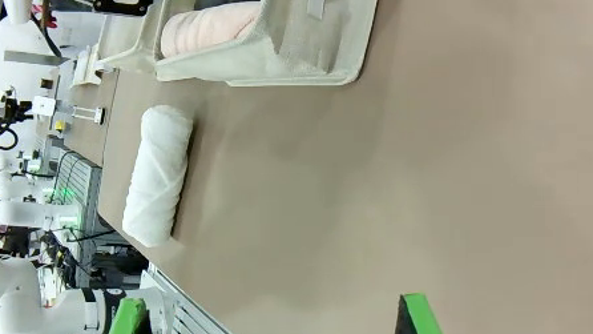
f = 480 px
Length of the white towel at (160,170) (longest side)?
0.218 meters
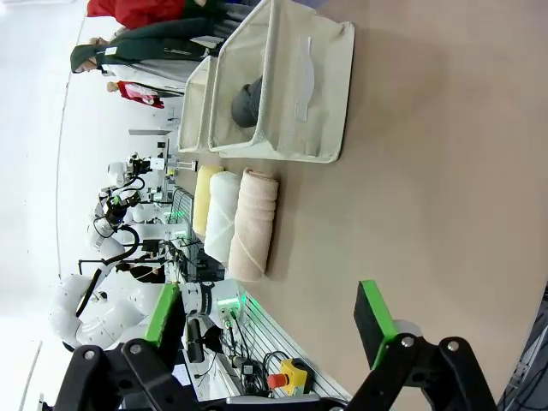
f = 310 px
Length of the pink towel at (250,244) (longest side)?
0.206 meters
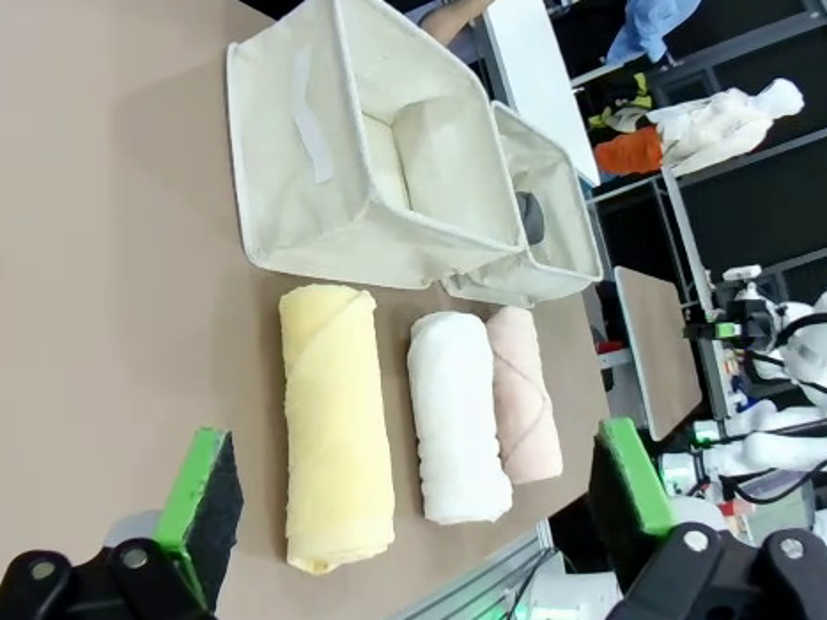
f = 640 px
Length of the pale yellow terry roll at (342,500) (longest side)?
0.209 meters
